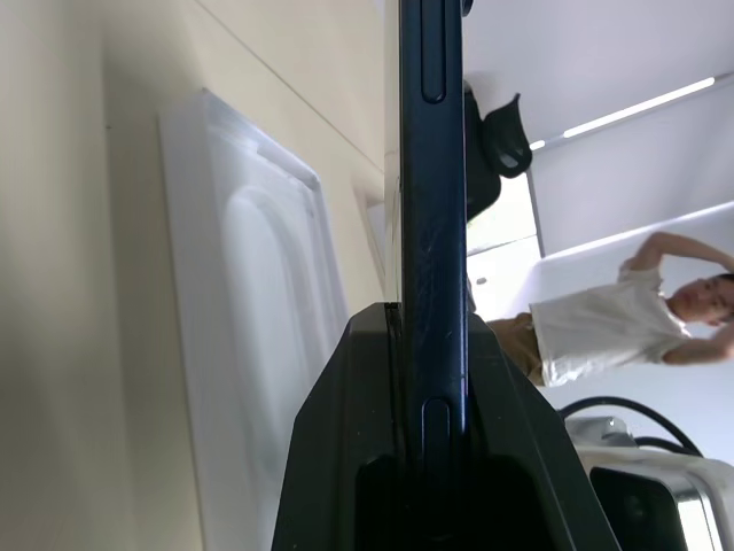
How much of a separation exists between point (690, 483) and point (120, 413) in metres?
0.173

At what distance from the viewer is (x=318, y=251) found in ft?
0.838

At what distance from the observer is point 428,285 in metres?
0.063

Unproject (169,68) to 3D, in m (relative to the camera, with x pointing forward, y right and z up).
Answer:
(0.188, -0.084, 0.089)

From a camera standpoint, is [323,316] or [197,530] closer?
[197,530]

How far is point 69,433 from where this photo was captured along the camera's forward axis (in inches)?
4.19

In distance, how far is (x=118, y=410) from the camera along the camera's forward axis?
0.120 m

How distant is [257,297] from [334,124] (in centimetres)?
23.2

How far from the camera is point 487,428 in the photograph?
0.200 ft

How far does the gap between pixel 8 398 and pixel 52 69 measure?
99mm

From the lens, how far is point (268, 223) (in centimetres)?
22.5

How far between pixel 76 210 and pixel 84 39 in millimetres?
66

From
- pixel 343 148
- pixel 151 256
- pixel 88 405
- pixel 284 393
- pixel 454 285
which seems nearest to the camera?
pixel 454 285

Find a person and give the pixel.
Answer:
(619,321)

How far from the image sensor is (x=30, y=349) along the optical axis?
105 millimetres

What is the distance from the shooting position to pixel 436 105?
0.066 metres

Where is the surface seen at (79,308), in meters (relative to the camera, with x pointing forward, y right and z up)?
(0.120, -0.077, -0.008)

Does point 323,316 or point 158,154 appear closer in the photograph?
point 158,154
